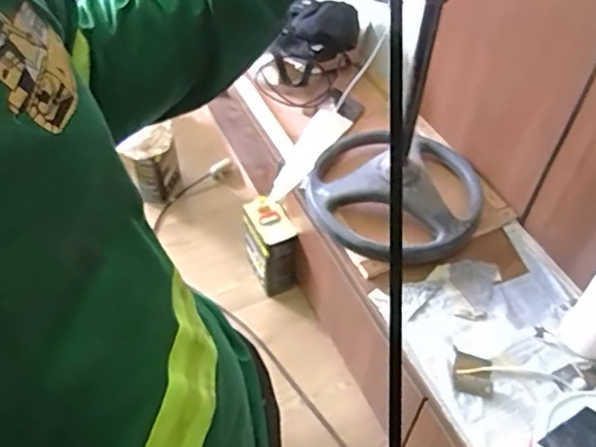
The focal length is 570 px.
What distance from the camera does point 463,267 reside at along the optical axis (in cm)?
121.8

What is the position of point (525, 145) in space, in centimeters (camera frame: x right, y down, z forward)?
(47.5, -16.2, 119.1)

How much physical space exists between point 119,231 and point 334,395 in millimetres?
1212

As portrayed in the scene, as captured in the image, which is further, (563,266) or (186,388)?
(563,266)

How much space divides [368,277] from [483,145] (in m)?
0.413

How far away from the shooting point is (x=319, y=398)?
143.8cm

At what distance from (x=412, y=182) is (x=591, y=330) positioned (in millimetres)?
466

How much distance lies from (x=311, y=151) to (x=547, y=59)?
595 mm

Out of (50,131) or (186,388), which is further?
(186,388)

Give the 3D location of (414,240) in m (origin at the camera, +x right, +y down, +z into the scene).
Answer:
(0.250, 0.037, 1.220)

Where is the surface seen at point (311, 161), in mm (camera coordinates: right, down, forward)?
(33, -154, 1425)

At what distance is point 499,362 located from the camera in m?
1.062

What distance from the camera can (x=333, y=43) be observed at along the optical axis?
148.3 cm

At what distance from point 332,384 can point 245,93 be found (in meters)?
0.801

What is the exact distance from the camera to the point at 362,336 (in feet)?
4.489

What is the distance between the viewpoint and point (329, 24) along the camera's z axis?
57.82 inches

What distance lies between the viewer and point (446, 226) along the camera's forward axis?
1224 millimetres

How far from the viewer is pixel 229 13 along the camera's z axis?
0.422 metres

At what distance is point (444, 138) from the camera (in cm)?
140.4

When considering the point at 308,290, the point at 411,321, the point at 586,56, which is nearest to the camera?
the point at 586,56

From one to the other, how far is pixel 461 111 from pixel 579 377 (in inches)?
24.12

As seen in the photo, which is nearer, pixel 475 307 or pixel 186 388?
pixel 186 388

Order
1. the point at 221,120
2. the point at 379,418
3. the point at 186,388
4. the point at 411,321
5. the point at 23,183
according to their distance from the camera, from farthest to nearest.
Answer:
1. the point at 221,120
2. the point at 379,418
3. the point at 411,321
4. the point at 186,388
5. the point at 23,183
